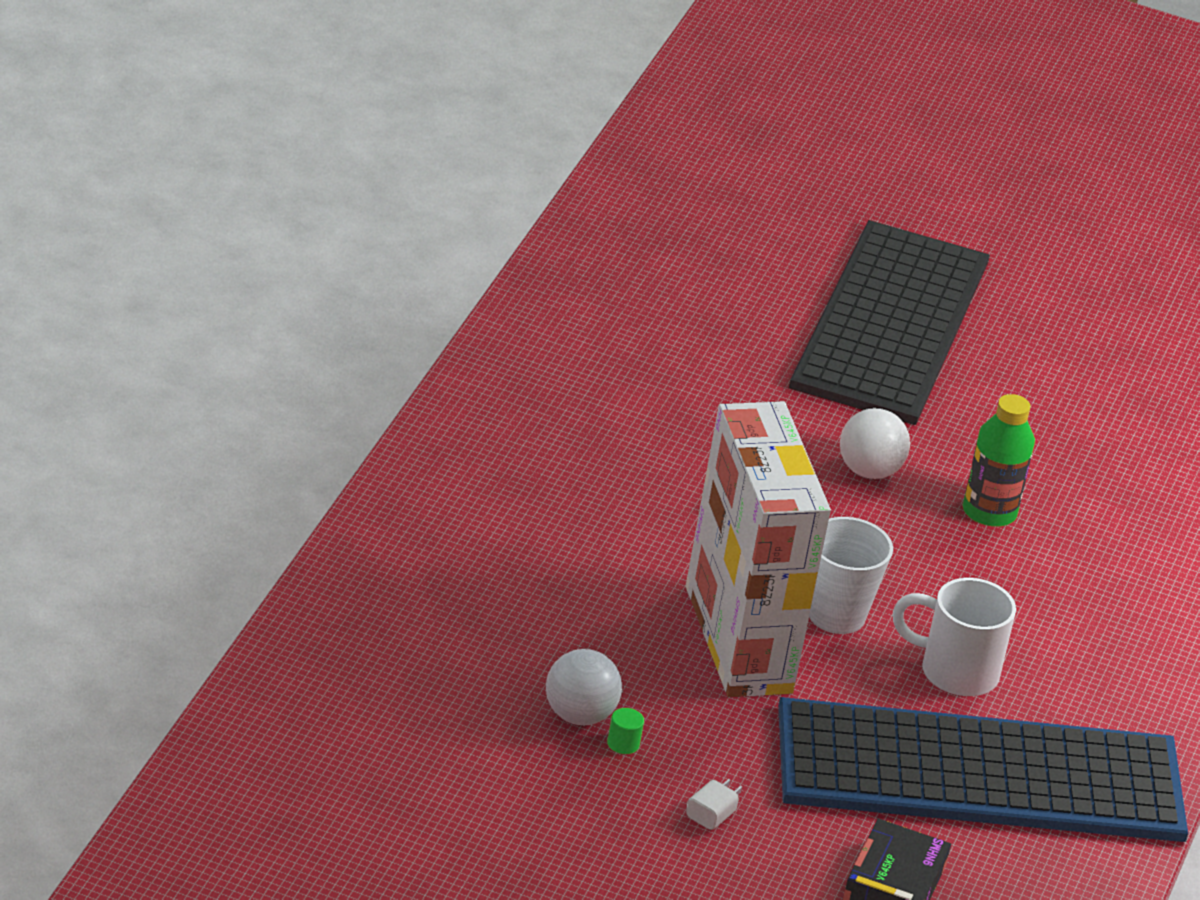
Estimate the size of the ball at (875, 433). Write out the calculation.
Physical size ≈ 6.5 cm
Edges: (875, 409), (875, 478)
Size in the image = 478 - 409 = 69 px
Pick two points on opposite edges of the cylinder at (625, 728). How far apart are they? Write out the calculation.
Physical size ≈ 4.0 cm
Edges: (621, 753), (629, 708)
Size in the image = √((629 - 621)² + (753 - 708)²) = 46 px
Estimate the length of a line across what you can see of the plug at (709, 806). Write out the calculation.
Physical size ≈ 4.1 cm
Edges: (694, 820), (730, 789)
Size in the image = √((730 - 694)² + (820 - 789)²) = 48 px
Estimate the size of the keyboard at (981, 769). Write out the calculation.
Physical size ≈ 35.9 cm
Edges: (780, 750), (1181, 788)
Size in the image = √((1181 - 780)² + (788 - 750)²) = 403 px
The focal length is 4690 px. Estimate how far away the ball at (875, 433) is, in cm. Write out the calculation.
Distance = focal length × physical size / size in the image = 4690 × 6.5 / 69 = 441.8 cm
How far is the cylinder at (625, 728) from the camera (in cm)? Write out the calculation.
Distance = focal length × physical size / size in the image = 4690 × 4.0 / 46 = 407.8 cm
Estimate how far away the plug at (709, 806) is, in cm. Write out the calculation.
Distance = focal length × physical size / size in the image = 4690 × 4.1 / 48 = 400.6 cm
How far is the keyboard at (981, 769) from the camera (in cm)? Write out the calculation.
Distance = focal length × physical size / size in the image = 4690 × 35.9 / 403 = 417.8 cm
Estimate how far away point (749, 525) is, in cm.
410.3
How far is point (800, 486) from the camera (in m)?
4.10
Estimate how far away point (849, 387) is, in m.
4.56
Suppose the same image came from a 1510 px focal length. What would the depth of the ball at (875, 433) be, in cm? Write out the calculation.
Distance = focal length × physical size / size in the image = 1510 × 6.5 / 69 = 142.2 cm
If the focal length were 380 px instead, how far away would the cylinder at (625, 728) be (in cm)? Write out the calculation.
Distance = focal length × physical size / size in the image = 380 × 4.0 / 46 = 33.0 cm
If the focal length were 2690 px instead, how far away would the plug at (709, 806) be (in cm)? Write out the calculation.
Distance = focal length × physical size / size in the image = 2690 × 4.1 / 48 = 229.8 cm
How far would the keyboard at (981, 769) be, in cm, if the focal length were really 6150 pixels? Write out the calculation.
Distance = focal length × physical size / size in the image = 6150 × 35.9 / 403 = 547.9 cm
